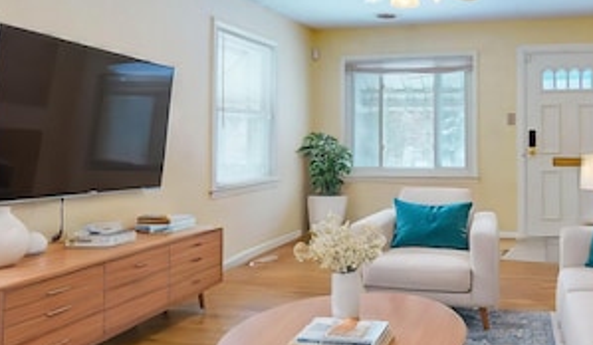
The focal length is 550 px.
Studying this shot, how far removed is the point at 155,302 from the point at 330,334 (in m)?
1.66

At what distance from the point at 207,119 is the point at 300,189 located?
1863 millimetres

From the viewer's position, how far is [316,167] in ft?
19.8

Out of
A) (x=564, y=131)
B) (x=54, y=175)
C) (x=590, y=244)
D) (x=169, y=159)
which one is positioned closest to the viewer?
(x=590, y=244)

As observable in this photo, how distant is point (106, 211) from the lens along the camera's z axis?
12.4ft

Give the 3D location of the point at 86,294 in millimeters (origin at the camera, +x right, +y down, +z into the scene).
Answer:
(-938, 555, 2954)

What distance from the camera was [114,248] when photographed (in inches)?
128

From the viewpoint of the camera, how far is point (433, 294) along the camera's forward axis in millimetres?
3159

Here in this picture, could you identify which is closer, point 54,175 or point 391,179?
point 54,175

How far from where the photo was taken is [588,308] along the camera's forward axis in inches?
80.9

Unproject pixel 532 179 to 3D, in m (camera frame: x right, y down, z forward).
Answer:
(2.51, 0.08, 5.54)

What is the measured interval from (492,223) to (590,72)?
120 inches

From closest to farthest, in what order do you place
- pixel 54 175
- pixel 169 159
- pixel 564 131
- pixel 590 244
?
1. pixel 590 244
2. pixel 54 175
3. pixel 169 159
4. pixel 564 131

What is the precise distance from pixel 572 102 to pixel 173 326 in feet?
14.0

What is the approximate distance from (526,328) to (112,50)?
9.96ft

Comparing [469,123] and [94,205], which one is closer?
[94,205]

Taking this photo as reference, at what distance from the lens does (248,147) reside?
17.8ft

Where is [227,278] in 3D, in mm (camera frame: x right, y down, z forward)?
(-488, 811, 4658)

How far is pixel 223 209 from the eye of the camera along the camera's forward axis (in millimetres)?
4875

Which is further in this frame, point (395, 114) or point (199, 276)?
point (395, 114)

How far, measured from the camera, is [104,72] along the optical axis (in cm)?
347

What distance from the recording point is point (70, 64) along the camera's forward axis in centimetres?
324

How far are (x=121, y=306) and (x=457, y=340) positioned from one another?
6.12 feet
